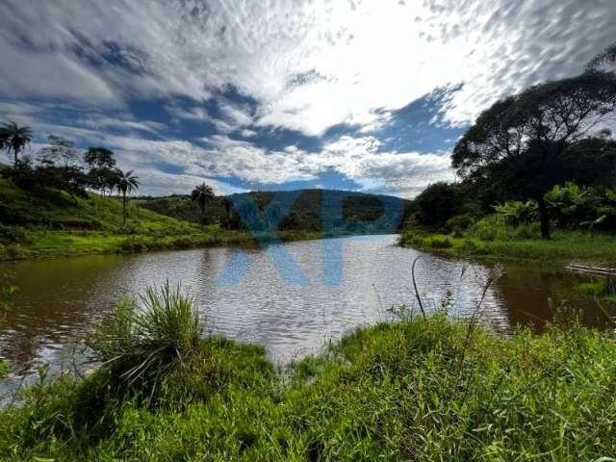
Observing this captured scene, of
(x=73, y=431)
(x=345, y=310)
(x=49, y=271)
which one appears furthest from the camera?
(x=49, y=271)

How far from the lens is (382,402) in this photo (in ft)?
9.18

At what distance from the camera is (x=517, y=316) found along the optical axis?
321 inches

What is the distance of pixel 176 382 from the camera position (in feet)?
13.8

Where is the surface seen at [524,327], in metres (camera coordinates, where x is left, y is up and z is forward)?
(-5.10, -2.28, 7.07)

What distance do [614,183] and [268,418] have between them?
26.1 meters

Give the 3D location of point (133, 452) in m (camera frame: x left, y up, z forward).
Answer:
(1.77, -2.25, 3.04)

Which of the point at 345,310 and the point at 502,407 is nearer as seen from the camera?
the point at 502,407

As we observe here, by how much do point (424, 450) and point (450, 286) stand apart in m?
11.1

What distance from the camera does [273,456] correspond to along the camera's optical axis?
8.88 ft

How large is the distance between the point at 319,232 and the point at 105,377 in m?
65.7

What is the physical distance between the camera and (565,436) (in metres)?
2.09

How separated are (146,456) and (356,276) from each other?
1347 centimetres

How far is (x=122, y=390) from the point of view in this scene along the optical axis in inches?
162

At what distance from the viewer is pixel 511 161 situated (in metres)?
22.6

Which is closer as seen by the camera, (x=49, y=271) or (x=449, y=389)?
(x=449, y=389)

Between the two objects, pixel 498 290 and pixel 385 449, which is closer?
pixel 385 449

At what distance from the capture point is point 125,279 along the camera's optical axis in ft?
52.8

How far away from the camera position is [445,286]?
12.2 m

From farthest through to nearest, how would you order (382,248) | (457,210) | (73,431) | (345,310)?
(457,210)
(382,248)
(345,310)
(73,431)

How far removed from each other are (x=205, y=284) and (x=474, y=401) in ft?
44.4

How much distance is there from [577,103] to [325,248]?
24616mm

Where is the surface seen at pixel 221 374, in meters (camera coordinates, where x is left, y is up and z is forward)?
(1.34, -2.23, 4.65)
